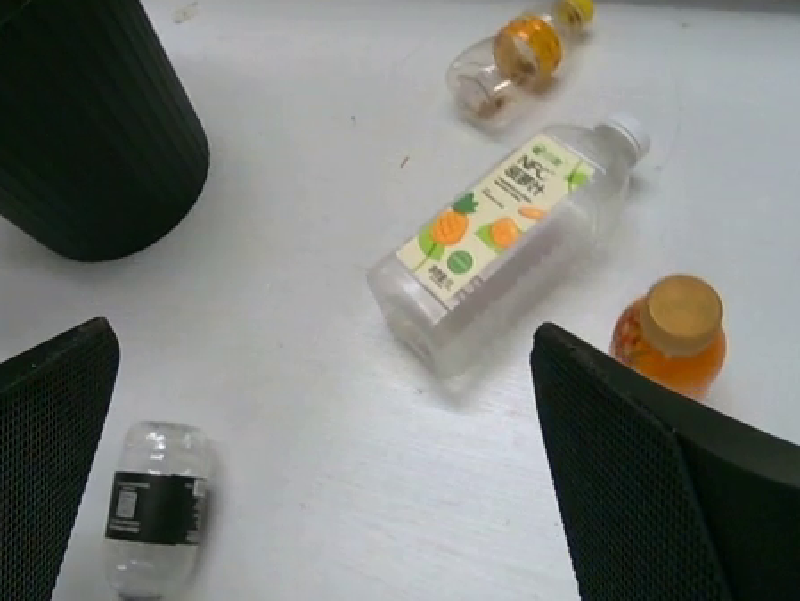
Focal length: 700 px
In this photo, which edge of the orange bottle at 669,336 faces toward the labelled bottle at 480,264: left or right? Left.
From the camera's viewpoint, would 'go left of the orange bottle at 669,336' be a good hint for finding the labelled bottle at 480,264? Yes.
